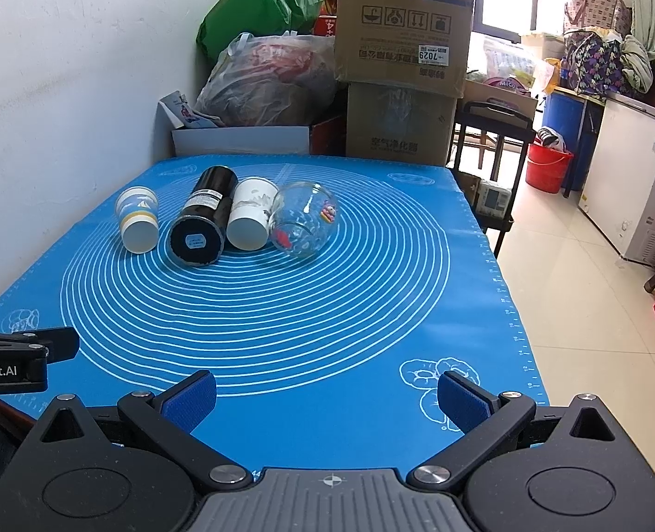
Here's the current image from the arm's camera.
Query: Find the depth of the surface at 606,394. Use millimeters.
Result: I'd say 722 millimeters.
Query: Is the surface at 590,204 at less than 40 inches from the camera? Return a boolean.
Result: False
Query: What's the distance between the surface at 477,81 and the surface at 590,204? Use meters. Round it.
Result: Roughly 1.67 meters in a straight line.
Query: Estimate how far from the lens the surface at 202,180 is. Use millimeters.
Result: The surface at 202,180 sits about 459 millimeters away.
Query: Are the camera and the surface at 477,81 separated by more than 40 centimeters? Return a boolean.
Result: True
